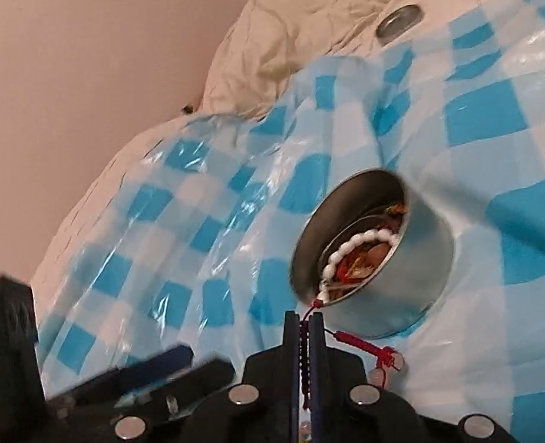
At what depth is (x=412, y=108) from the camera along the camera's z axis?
306 mm

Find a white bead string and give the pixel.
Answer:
(356, 240)

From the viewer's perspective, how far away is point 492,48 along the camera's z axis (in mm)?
283

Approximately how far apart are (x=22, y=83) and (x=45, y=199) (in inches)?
12.35

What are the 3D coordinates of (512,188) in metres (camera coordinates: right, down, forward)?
(0.121, -0.018, 0.154)

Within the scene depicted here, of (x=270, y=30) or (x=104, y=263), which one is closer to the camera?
(x=104, y=263)

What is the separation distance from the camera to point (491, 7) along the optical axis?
1.120 ft

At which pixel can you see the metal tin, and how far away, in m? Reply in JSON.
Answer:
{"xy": [420, 277], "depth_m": 0.180}

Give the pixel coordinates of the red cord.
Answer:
[365,343]

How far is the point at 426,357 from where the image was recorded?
156 mm

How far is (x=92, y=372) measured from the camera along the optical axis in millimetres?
365

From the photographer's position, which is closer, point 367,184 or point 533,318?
point 533,318

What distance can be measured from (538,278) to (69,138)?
0.920 meters

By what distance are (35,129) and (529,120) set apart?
0.927 m

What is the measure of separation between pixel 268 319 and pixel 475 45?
0.354m

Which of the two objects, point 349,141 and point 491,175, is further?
point 349,141

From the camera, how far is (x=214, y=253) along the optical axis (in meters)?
0.396

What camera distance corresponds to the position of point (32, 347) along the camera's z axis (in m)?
0.172

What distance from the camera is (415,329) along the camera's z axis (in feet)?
0.615

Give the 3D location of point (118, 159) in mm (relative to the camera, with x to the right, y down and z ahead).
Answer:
(-276, -110, 600)
